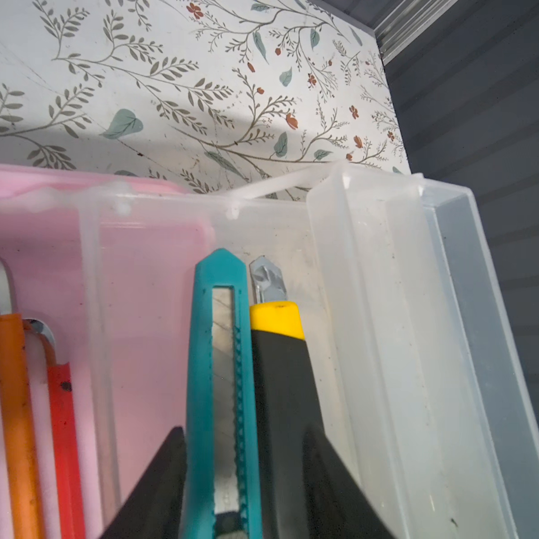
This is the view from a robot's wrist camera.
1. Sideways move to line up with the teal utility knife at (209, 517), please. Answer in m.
0.012 m to the left
